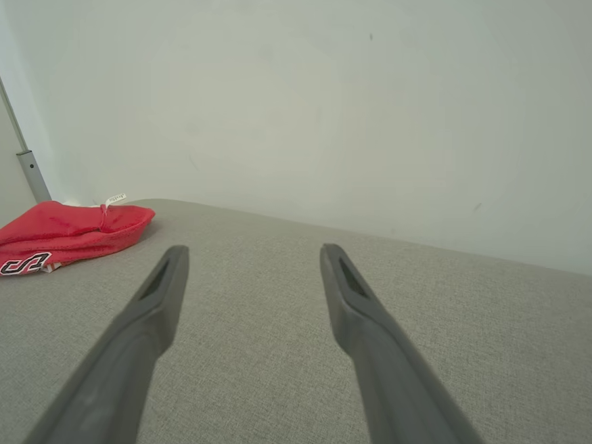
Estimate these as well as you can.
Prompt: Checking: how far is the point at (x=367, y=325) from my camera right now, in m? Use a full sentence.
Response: The range from the camera to the point at (x=367, y=325) is 0.080 m.

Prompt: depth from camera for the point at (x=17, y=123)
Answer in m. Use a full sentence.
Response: The range from the camera to the point at (x=17, y=123) is 0.872 m.

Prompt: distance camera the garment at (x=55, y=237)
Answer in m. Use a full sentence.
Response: The garment at (x=55, y=237) has a depth from the camera of 0.401 m.

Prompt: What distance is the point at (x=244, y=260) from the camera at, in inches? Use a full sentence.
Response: In camera coordinates, the point at (x=244, y=260) has a depth of 15.2 in.

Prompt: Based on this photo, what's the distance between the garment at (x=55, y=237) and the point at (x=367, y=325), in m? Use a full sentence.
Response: The real-world distance between the garment at (x=55, y=237) and the point at (x=367, y=325) is approximately 0.459 m.

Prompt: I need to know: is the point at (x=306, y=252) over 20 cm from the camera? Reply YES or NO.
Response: YES

